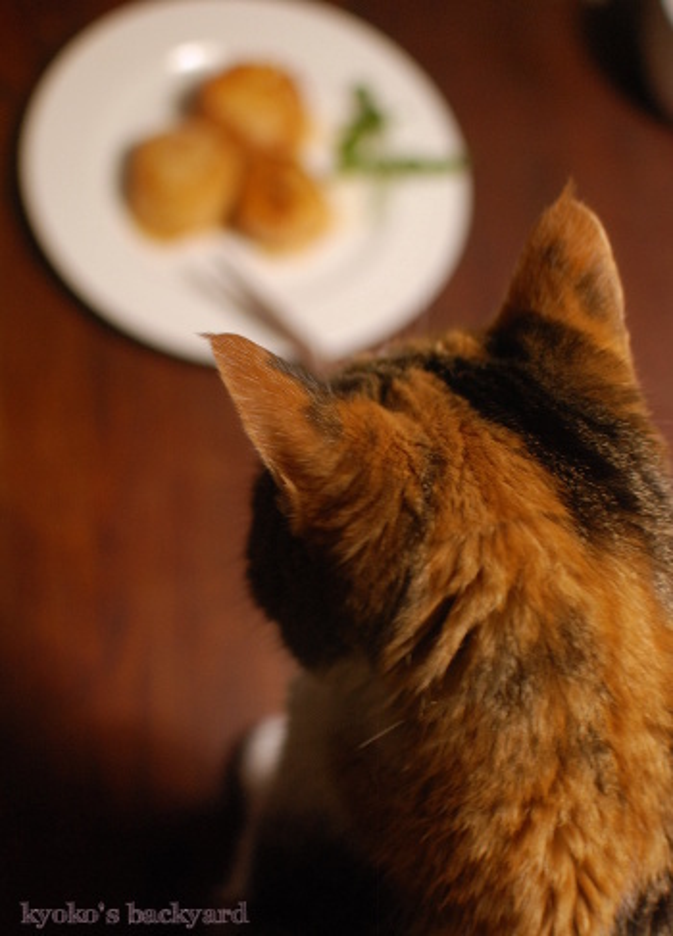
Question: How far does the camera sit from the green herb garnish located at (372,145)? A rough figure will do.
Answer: about 67 cm

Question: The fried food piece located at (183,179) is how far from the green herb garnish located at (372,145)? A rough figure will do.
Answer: about 11 cm

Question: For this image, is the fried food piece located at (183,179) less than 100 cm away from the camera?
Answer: yes

